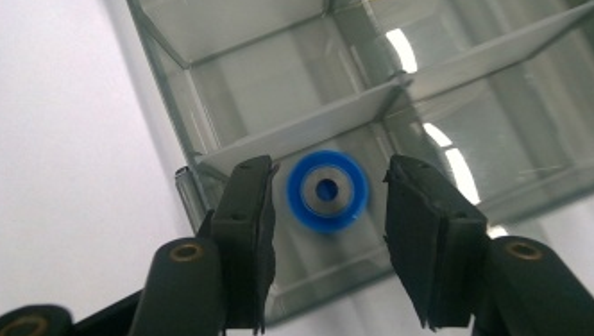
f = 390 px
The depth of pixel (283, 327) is 14.3 cm.
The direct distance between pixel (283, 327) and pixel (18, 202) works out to 11.3 cm.
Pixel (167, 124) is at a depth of 15.4 cm.
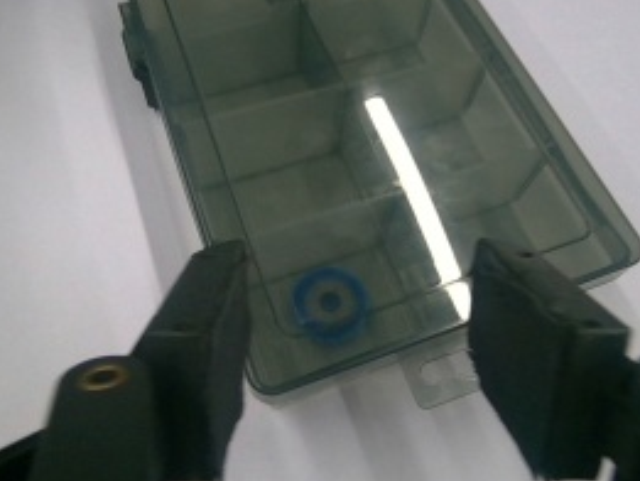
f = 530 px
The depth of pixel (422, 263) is 21.4 cm.
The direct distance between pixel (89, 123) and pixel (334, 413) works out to 16.4 cm.
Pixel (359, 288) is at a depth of 20.2 cm.
